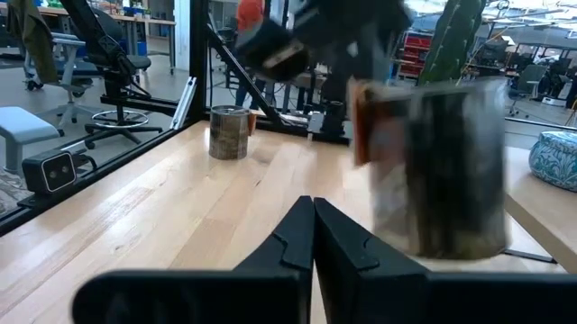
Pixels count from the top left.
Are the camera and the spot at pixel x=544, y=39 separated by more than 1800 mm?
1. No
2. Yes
2
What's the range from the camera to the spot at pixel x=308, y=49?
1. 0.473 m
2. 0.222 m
2
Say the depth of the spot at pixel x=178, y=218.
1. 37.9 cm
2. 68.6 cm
1
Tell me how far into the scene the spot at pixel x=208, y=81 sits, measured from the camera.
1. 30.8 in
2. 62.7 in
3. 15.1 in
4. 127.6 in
1
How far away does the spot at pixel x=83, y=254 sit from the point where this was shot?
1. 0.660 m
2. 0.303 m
2
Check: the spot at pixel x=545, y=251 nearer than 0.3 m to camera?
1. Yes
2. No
2
